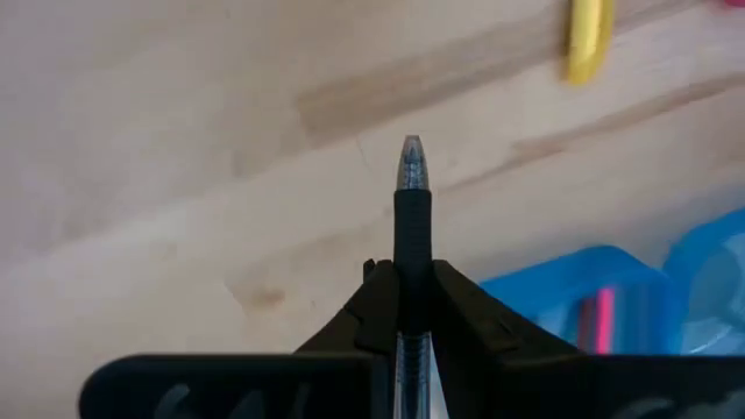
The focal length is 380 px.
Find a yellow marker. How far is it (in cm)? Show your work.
Position in the image: (590, 29)
Edge pixels: (569, 41), (607, 43)
Size in pixels = √((607 − 569)² + (43 − 41)²) = 38 px
Actual size ≈ 1.6 cm
Distance from the camera = focal length × actual size ÷ size in pixels = 380 × 1.6 ÷ 38 = 16.0 cm
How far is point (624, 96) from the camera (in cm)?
17.9
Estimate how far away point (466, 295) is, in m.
0.082
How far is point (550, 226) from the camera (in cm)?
21.1
